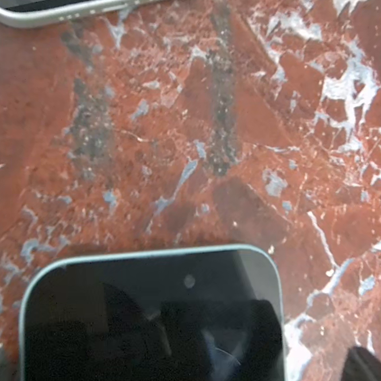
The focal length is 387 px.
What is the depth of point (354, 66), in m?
0.144
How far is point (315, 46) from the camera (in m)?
0.140
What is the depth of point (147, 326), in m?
0.103
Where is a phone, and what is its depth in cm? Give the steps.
Pixel: (154, 374)
Edges: (21, 371), (283, 371)
Span in the image = 283 - 21 = 262 px
Actual span ≈ 7.3 cm
Depth = focal length · actual span / span in the image = 387 · 7.3 / 262 = 10.8 cm
